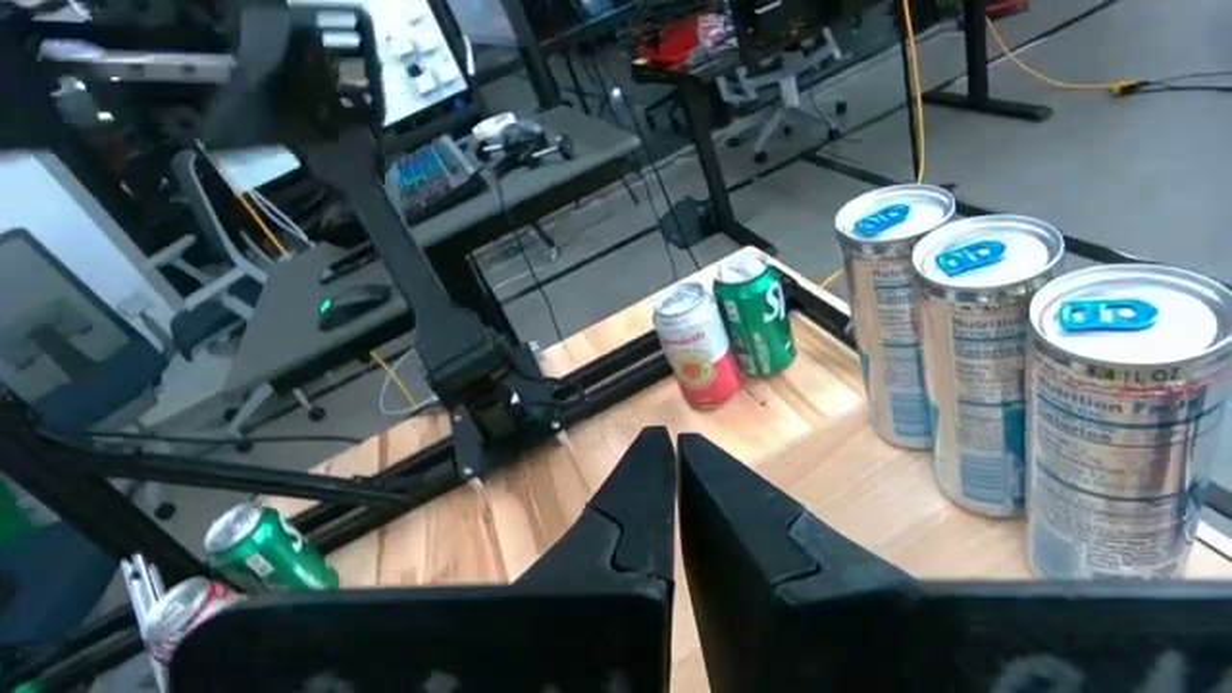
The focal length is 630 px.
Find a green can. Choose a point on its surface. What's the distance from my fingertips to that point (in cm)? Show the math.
Where the fingertips would meet: at (689, 451), depth ≈ 10.9 cm
Green can: at (759, 324), depth ≈ 61.8 cm
Ahead = object depth − fingertip depth = 61.8 − 10.9 = 50.9 cm
Right of the fingertips ≈ 11.9 cm
Down from the fingertips ≈ -3.9 cm
Straight-line distance = √(ahead² + right² + down²) = √(50.9² + 11.9² + (-3.9)²) = 52.4 cm
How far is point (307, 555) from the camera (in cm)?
59.4
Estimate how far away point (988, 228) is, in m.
0.253
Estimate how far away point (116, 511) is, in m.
0.583
